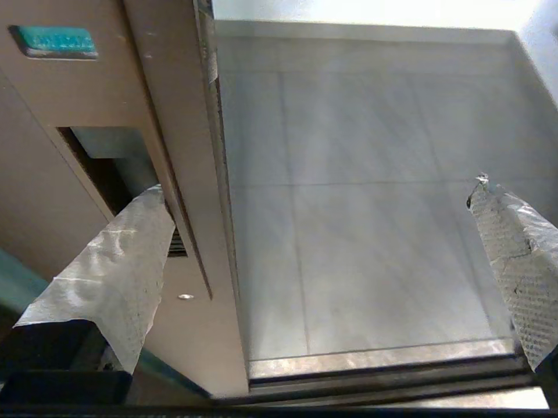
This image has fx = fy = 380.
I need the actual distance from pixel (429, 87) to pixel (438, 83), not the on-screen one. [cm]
approx. 5.5 cm

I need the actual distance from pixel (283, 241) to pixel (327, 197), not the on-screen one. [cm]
approx. 24.3 cm

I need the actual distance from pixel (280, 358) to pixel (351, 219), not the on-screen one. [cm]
approx. 53.4 cm

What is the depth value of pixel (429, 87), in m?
approx. 1.689 m

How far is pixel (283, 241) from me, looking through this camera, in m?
approx. 1.297 m

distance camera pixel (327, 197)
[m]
approx. 1.390 m

